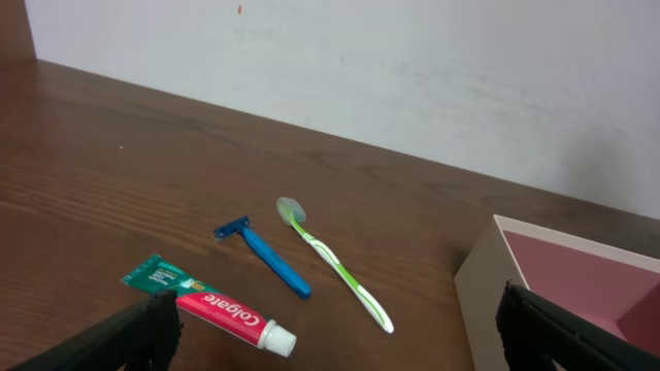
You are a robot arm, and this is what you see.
1. Side offset from my fingertips to the blue razor? No need to be exact.
Looks like 96 millimeters to the left.
2. Forward distance along the approach axis, fingertips to the toothpaste tube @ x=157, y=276? No need to be exact.
141 millimeters forward.
3. Does the toothpaste tube appear on the right-hand side relative to the gripper?
No.
